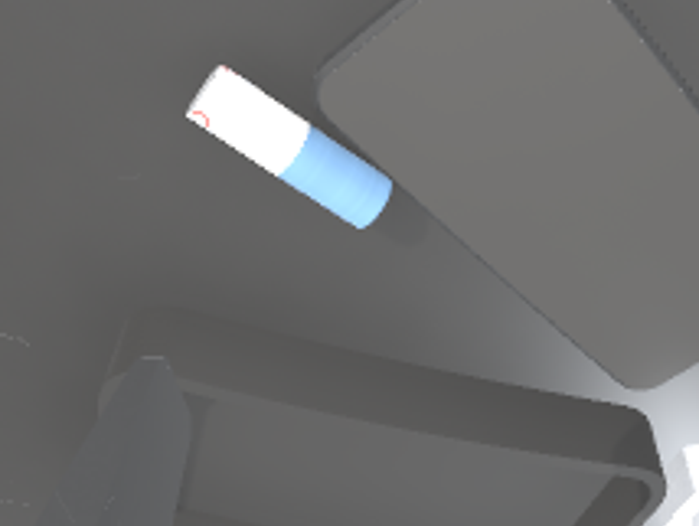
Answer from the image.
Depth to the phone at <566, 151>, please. about 19.0 cm
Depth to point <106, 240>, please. about 22.7 cm
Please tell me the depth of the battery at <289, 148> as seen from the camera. about 18.8 cm
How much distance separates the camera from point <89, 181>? about 21.5 cm
